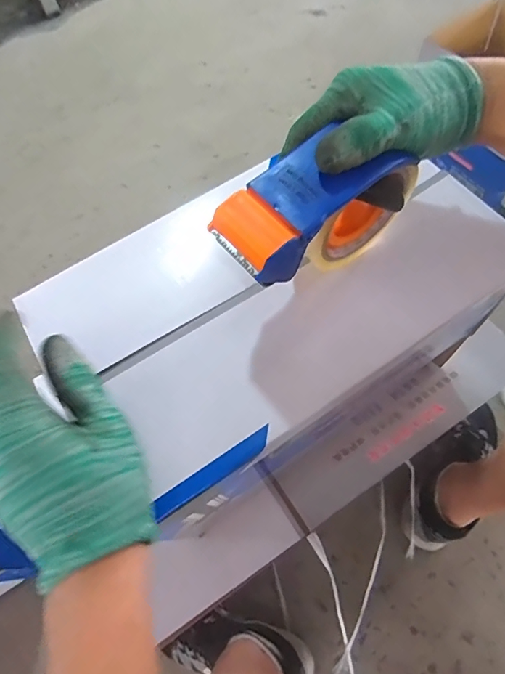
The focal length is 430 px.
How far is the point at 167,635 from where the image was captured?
46.6cm

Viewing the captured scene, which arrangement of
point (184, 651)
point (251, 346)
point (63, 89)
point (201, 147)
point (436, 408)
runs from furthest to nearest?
point (63, 89), point (201, 147), point (184, 651), point (436, 408), point (251, 346)

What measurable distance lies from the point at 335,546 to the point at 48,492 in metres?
0.668

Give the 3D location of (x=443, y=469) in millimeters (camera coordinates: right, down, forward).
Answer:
(308, 213, 694)

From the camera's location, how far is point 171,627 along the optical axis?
0.472 meters

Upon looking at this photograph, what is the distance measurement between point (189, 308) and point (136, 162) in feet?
3.176

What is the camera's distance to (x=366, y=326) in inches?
14.19

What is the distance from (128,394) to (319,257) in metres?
0.177

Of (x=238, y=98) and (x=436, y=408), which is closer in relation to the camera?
(x=436, y=408)

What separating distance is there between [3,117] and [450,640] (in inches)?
67.38

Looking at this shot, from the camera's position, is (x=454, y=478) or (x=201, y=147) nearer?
(x=454, y=478)

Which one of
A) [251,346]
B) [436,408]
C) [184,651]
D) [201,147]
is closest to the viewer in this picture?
[251,346]

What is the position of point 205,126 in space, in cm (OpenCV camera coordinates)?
(-13.7, -61.7, 126.8)

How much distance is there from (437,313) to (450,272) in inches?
1.64

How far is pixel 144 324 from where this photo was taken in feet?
1.340

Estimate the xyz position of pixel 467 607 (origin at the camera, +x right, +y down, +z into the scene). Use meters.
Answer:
(0.347, 0.437, 0.697)

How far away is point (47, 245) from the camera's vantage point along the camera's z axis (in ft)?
3.662

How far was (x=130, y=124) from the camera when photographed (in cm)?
129.4

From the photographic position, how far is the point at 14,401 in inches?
8.79

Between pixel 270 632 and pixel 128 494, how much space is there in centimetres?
54.5

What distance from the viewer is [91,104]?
4.415 ft

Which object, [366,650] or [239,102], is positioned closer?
[366,650]

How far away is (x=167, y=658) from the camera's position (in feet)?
2.188
